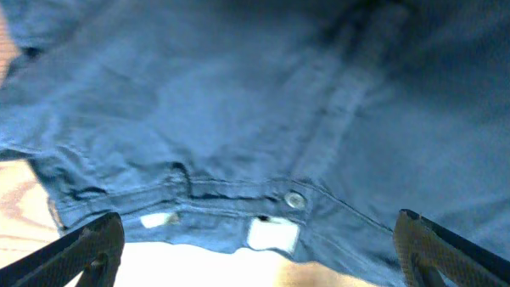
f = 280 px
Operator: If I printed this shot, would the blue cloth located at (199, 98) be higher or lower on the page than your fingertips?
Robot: higher
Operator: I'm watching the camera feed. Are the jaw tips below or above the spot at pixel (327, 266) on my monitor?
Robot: above
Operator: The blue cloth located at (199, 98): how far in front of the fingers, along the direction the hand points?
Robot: 12.9 centimetres
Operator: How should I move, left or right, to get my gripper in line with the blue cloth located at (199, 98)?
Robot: left
